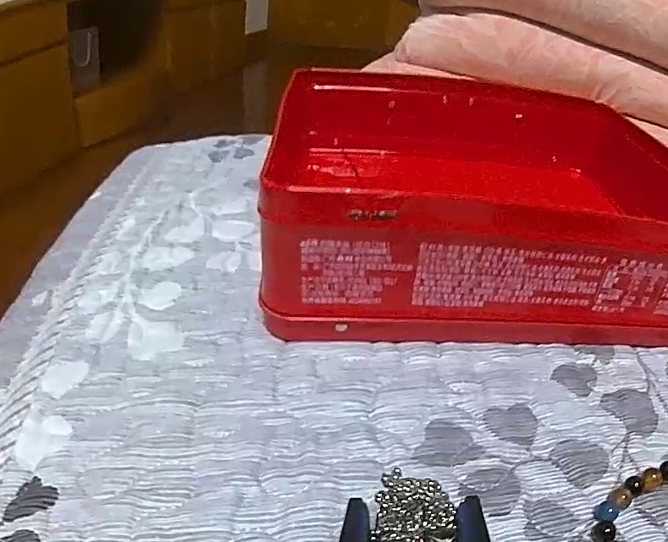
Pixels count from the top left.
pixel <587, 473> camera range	16.0 cm
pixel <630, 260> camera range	19.5 cm
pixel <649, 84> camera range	82.3 cm
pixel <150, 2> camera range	191.8 cm
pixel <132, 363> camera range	20.3 cm
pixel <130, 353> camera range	20.7 cm
